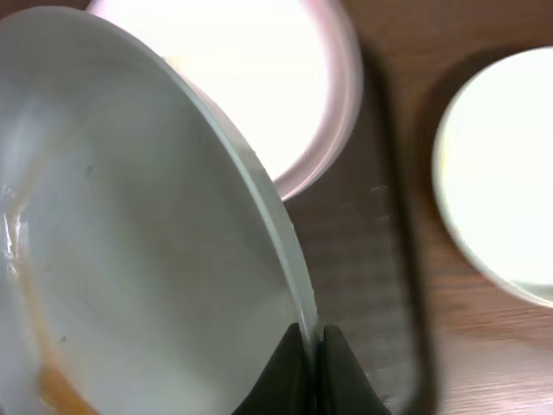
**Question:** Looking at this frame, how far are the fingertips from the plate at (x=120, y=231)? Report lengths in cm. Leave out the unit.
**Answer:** 8.1

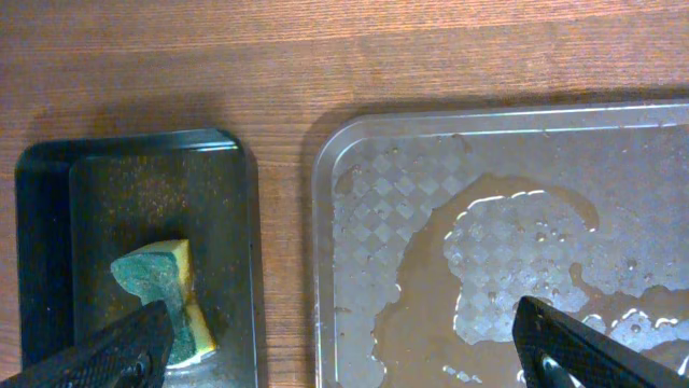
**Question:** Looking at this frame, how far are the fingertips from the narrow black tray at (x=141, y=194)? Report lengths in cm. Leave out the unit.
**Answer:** 27.1

